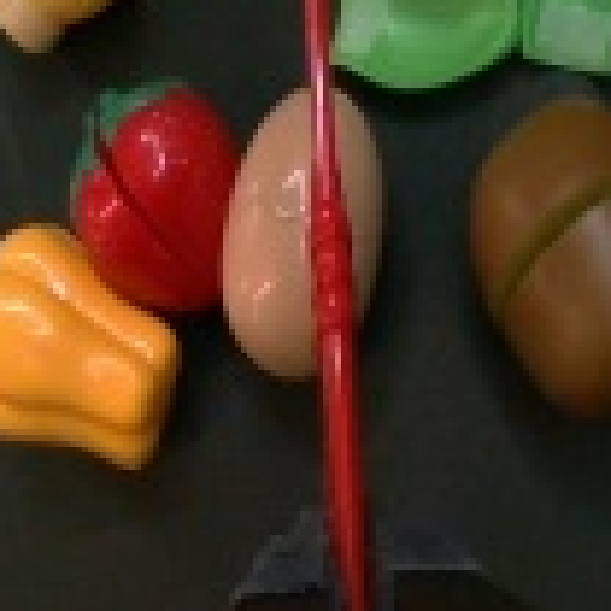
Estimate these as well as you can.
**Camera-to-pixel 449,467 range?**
~10.0 inches

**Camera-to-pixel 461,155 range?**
~10.4 inches

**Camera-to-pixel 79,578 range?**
~11.5 inches

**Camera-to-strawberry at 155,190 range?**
~9.9 inches

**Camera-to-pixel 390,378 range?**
~10.4 inches

